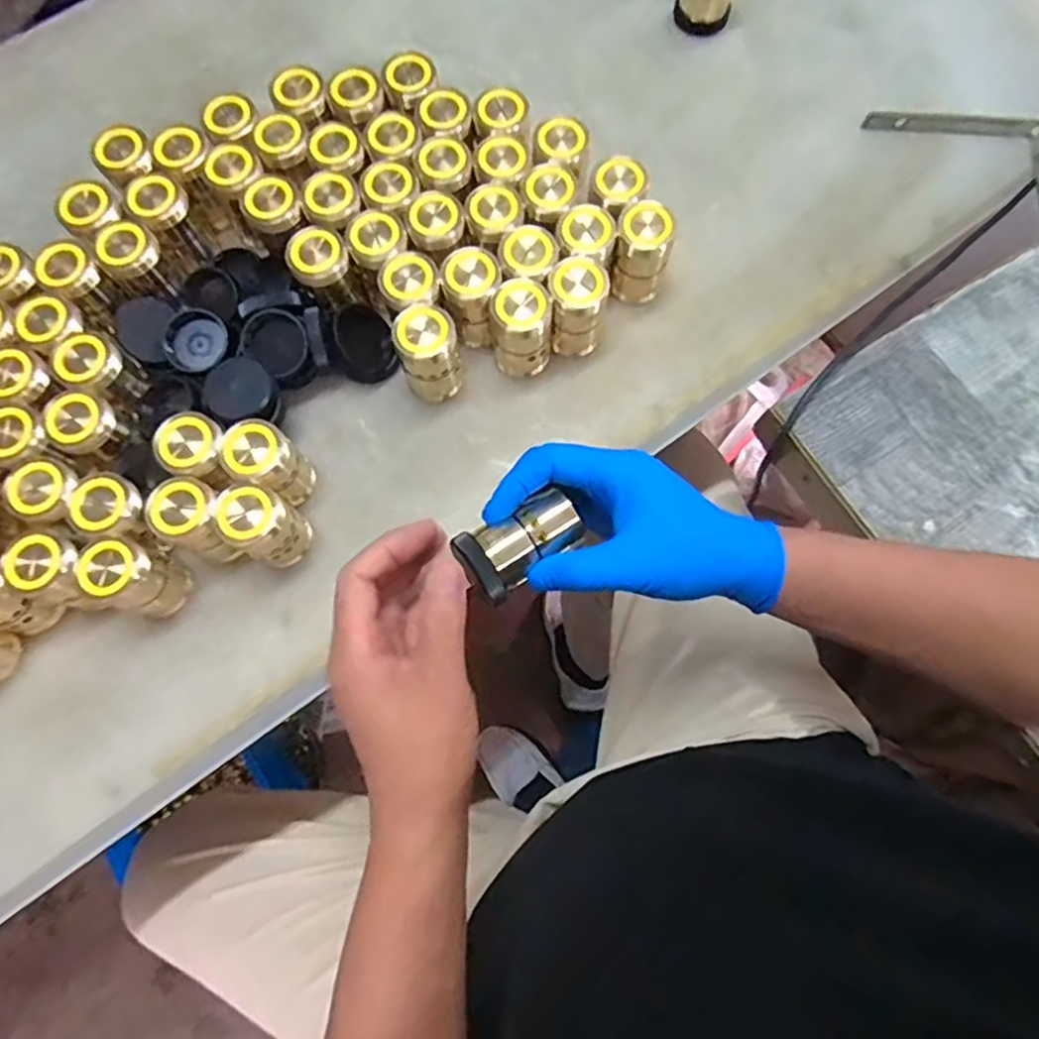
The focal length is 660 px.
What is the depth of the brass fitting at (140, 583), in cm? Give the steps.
Endpoints: (79, 554), (186, 603)
Actual size ≈ 7.1 cm
Apparent size = sqrt((186 - 79)^2 + (603 - 554)^2) = 118 px
Distance = focal length * actual size / apparent size = 660 * 7.1 / 118 = 39.7 cm
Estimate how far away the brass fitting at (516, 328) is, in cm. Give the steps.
Endpoints: (520, 277), (520, 378)
Actual size ≈ 6.6 cm
Apparent size = 378 - 277 = 101 px
Distance = focal length * actual size / apparent size = 660 * 6.6 / 101 = 43.1 cm
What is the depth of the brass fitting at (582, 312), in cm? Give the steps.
Endpoints: (578, 255), (578, 357)
Actual size ≈ 6.9 cm
Apparent size = 357 - 255 = 102 px
Distance = focal length * actual size / apparent size = 660 * 6.9 / 102 = 44.6 cm
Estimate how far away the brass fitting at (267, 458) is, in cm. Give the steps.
Endpoints: (221, 439), (316, 480)
Actual size ≈ 6.6 cm
Apparent size = sqrt((316 - 221)^2 + (480 - 439)^2) = 103 px
Distance = focal length * actual size / apparent size = 660 * 6.6 / 103 = 42.3 cm
